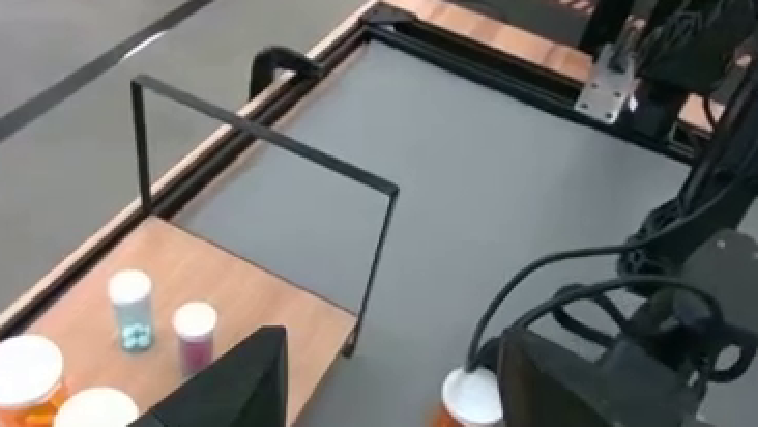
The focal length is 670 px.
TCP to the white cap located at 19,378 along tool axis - 21.7 centimeters
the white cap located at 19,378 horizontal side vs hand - left
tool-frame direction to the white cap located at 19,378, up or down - down
